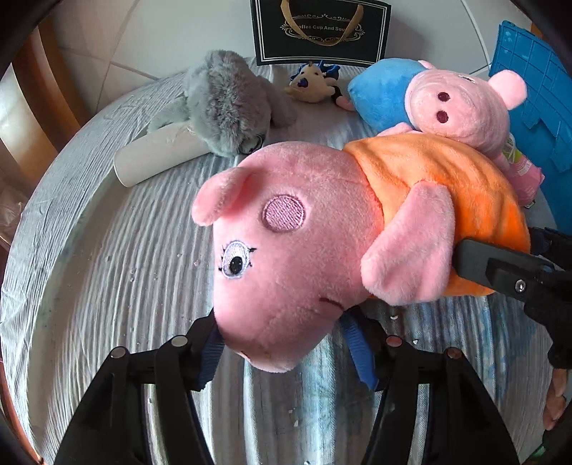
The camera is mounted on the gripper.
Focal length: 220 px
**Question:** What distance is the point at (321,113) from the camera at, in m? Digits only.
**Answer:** 0.229

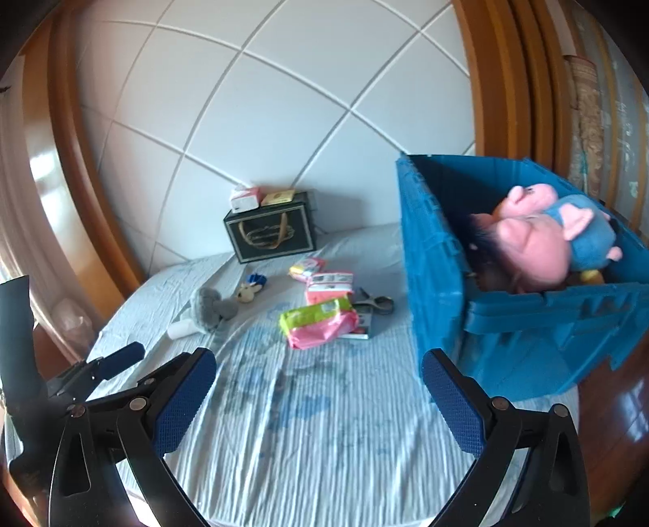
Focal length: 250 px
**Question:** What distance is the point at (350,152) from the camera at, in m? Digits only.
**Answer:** 0.741

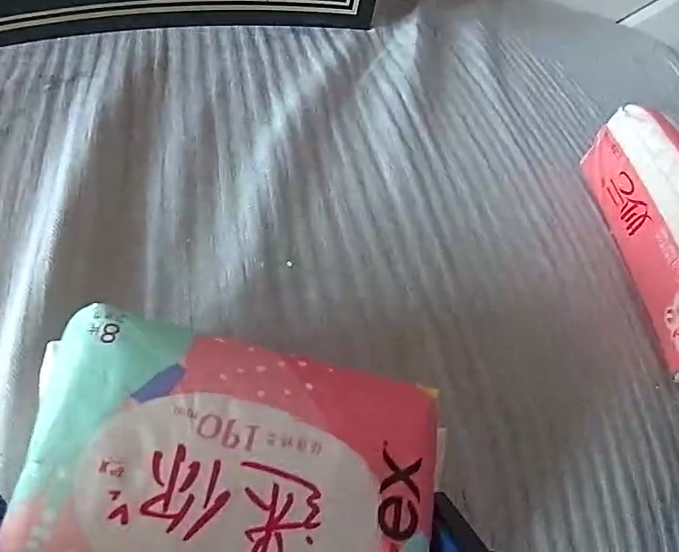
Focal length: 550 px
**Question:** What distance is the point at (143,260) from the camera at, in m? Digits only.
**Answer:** 0.162

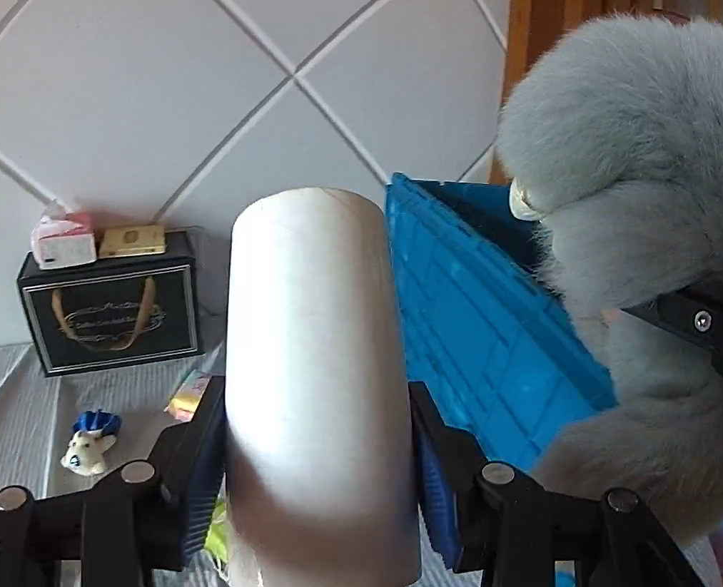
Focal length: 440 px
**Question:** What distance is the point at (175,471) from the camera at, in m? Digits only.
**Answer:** 0.071

